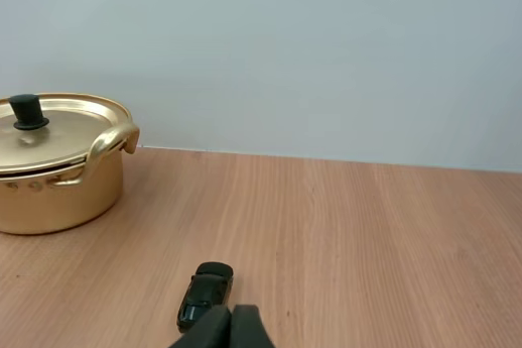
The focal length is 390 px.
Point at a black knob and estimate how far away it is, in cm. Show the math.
Position in the image: (26, 105)
Endpoints: (24, 94), (33, 129)
Span in pixels = sqrt((33 - 24)^2 + (129 - 94)^2) = 36 px
Real span: about 3.0 cm
Distance = focal length * real span / span in pixels = 390 * 3.0 / 36 = 32.5 cm
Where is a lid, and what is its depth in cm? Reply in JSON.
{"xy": [24, 133], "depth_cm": 33.1}
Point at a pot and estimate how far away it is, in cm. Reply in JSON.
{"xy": [37, 158], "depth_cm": 30.5}
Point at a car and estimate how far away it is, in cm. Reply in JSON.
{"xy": [210, 287], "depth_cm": 27.3}
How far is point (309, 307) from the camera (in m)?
0.289
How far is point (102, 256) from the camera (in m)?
0.322
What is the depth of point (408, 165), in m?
0.483
